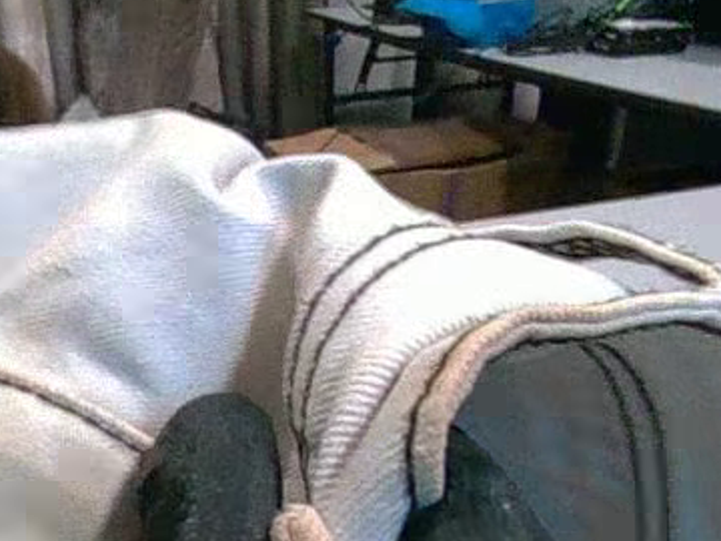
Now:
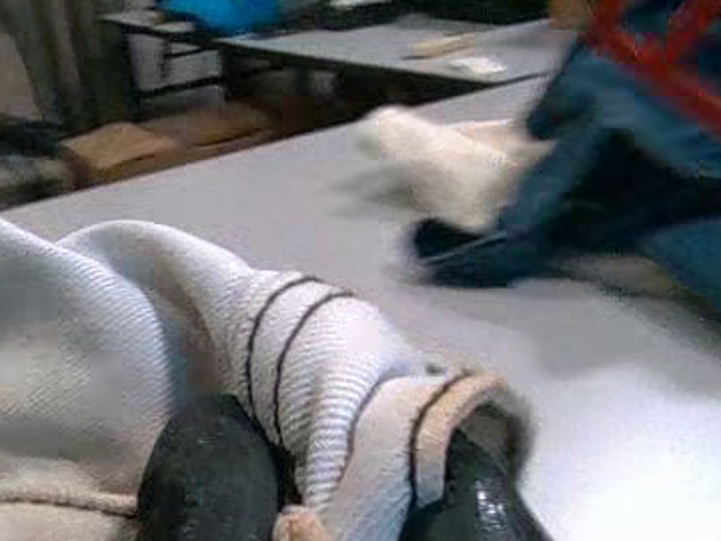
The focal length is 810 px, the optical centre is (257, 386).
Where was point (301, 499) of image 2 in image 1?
moved
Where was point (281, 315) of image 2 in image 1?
moved
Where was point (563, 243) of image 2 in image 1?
out of view
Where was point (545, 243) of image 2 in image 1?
out of view
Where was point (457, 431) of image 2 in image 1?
on the gripper
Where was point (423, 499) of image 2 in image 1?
on the gripper
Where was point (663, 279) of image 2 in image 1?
out of view
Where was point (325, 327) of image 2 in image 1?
moved
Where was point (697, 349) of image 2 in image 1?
out of view
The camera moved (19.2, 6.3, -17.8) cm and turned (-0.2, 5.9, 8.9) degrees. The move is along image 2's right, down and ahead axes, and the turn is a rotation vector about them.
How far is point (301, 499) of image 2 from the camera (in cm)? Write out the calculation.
Match in image 1: it moved, so can't triangulate
Depth ≈ 7.5 cm
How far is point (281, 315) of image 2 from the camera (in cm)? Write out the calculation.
Match in image 1: it moved, so can't triangulate
Depth ≈ 9.0 cm
